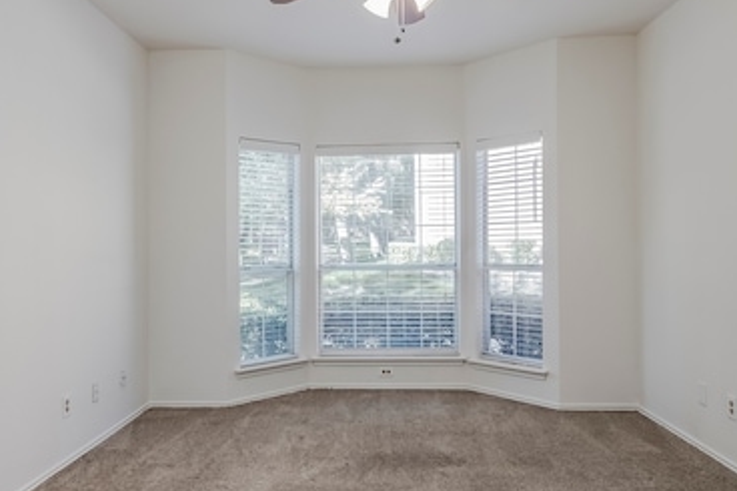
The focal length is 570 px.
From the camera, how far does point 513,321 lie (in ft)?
14.7

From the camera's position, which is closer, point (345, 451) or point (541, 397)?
point (345, 451)

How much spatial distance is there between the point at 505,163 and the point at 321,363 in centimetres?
224

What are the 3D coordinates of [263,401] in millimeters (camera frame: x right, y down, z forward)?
(-810, 1208, 4465)

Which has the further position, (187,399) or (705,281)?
(187,399)

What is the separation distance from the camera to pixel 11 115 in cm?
278

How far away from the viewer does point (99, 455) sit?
338cm

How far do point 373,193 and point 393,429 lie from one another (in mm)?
1969

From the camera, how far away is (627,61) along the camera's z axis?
411cm

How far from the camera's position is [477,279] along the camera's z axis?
4.67 m

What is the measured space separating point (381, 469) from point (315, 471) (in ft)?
1.16

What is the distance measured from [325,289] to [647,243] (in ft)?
8.27

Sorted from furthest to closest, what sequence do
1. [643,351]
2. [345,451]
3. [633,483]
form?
1. [643,351]
2. [345,451]
3. [633,483]

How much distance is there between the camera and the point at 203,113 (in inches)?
171

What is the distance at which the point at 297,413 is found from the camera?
414 cm

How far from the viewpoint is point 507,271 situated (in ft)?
14.8

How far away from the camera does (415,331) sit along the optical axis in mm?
4829

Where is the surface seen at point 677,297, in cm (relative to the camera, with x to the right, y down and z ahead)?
(196, 33, 358)

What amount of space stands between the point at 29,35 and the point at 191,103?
1493 mm

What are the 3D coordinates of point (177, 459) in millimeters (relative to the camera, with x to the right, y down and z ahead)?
(-1083, 1215, 3289)

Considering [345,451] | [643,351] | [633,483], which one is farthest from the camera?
[643,351]

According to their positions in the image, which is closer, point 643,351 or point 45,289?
point 45,289

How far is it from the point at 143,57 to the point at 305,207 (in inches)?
65.9
